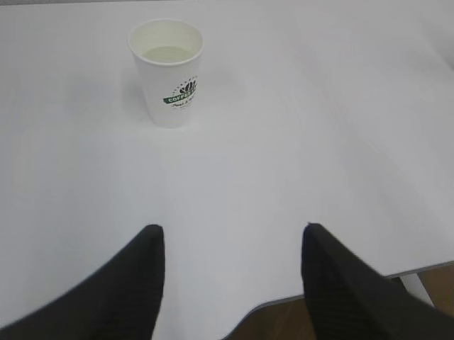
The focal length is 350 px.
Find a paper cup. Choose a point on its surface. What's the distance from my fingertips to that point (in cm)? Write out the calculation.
Where the fingertips would meet: at (233, 250), depth ≈ 12.0 cm
Paper cup: at (166, 46), depth ≈ 44.7 cm
Forward = object depth - fingertip depth = 44.7 - 12.0 = 32.7 cm
Right of the fingertips ≈ -8.0 cm
Down from the fingertips ≈ -17.5 cm
Distance = sqrt(forward^2 + right^2 + down^2) = sqrt(32.7^2 + (-8.0)^2 + (-17.5)^2) = 37.9 cm
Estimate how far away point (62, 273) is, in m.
0.34
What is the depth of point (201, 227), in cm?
38.2
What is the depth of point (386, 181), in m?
0.44
